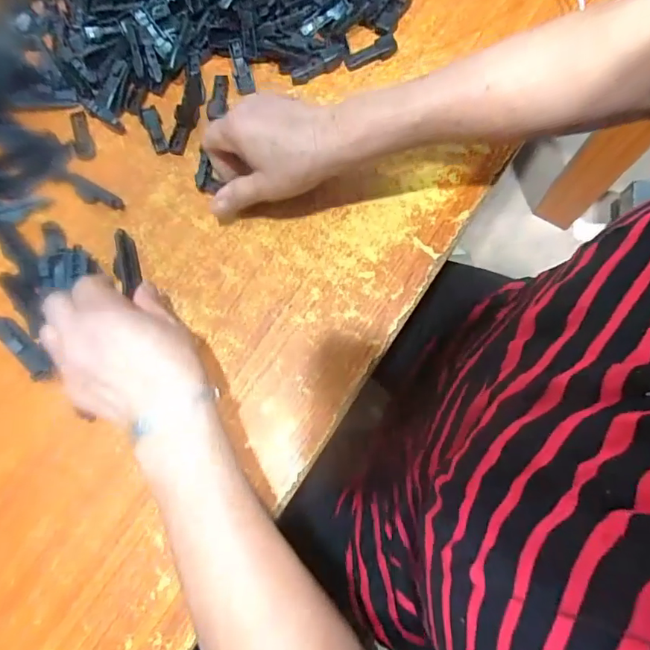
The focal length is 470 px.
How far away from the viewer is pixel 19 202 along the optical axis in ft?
1.381

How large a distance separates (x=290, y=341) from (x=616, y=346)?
0.773ft

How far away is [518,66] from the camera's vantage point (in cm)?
30.2

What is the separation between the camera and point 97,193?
0.424m

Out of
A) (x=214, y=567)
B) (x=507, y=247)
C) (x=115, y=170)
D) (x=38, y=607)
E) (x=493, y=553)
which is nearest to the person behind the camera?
(x=493, y=553)

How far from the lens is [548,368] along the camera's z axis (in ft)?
0.764

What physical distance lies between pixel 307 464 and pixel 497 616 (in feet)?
0.629

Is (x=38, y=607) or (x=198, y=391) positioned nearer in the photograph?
(x=198, y=391)

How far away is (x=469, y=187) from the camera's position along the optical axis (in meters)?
0.408

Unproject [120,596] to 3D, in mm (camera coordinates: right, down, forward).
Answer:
(-148, 196, 337)

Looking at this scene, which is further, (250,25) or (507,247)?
(507,247)

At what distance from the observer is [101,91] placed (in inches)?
17.47

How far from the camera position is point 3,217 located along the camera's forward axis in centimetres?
41.6

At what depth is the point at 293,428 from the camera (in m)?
0.363

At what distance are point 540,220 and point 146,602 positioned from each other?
3.417 feet

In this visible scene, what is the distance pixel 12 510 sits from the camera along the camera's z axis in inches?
14.22

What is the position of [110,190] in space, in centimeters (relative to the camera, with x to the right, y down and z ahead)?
(-19.6, -12.3, 42.6)

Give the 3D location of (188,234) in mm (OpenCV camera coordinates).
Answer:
(-120, -80, 410)

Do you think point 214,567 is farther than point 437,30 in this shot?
No

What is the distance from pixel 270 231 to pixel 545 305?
9.43 inches

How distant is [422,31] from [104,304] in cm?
39.9

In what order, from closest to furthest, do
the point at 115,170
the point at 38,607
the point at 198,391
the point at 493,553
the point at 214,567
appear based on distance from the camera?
the point at 493,553 → the point at 214,567 → the point at 198,391 → the point at 38,607 → the point at 115,170

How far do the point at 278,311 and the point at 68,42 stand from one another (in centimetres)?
35.3
